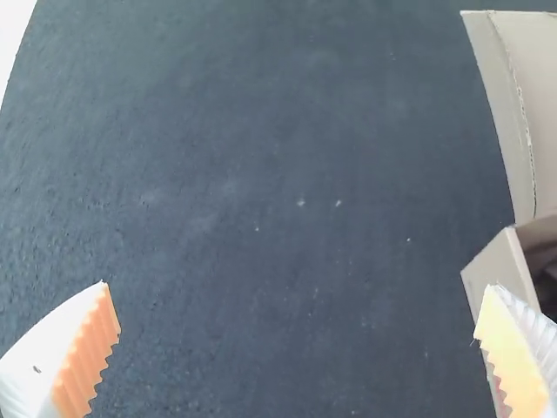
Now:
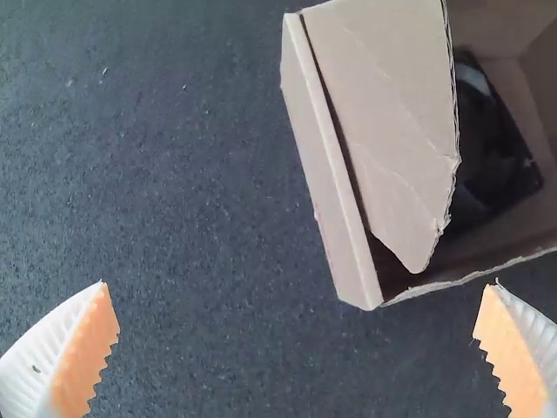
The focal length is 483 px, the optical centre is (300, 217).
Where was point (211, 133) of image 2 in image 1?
[426, 284]
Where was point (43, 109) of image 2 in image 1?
[270, 216]
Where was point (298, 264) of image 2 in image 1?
[470, 397]
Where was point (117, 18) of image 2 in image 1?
[351, 154]
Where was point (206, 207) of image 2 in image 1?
[412, 342]
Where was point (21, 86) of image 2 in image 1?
[246, 185]
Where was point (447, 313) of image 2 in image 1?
out of view
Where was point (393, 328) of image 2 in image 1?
out of view
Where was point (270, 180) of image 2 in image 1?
[463, 330]
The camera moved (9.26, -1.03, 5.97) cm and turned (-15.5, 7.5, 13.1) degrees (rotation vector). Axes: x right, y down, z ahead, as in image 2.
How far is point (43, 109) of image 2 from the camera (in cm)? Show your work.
In image 1: (270, 216)
Lens distortion: too large to triangulate
Estimated depth ≈ 26.1 cm
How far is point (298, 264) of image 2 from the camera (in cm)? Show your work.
In image 1: (470, 397)
Lens distortion: too large to triangulate
Estimated depth ≈ 26.0 cm
